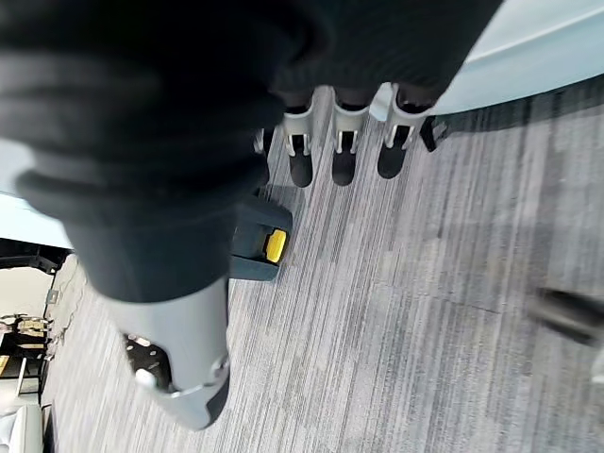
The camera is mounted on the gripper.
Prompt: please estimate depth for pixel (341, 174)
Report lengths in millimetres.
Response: Around 180mm.

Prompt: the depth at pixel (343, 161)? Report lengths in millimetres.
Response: About 166mm from the camera.

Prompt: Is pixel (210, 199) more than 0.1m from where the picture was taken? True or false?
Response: false

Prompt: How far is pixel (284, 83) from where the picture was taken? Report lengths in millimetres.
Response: Approximately 69mm.

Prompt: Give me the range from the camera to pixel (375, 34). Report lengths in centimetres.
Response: Approximately 5.9cm.

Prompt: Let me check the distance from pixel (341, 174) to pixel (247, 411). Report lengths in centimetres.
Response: It comes to 95.3cm.

